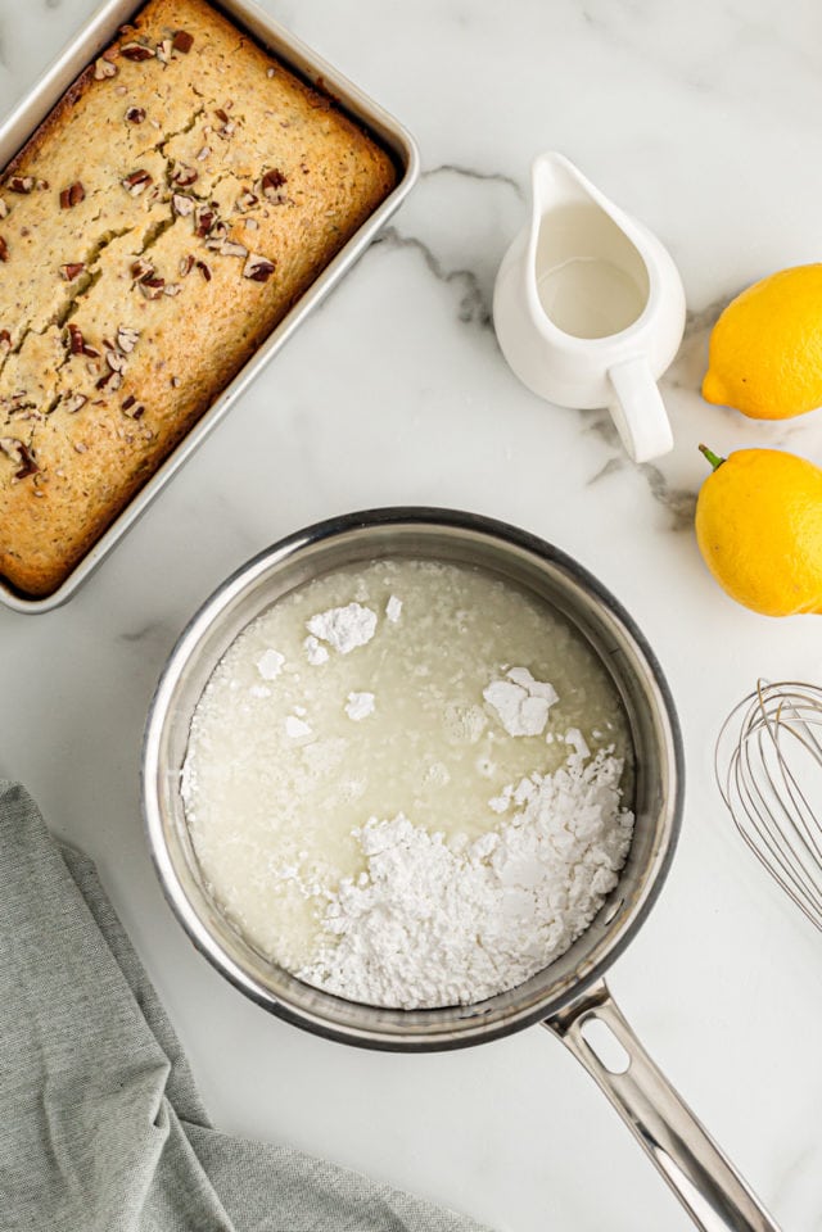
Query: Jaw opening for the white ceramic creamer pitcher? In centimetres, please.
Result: 7.1 centimeters
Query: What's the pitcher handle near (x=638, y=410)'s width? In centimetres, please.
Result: 1.9 centimeters
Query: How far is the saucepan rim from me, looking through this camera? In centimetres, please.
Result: 62.7 centimeters
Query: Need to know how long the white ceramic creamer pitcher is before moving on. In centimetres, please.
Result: 12.0 centimeters
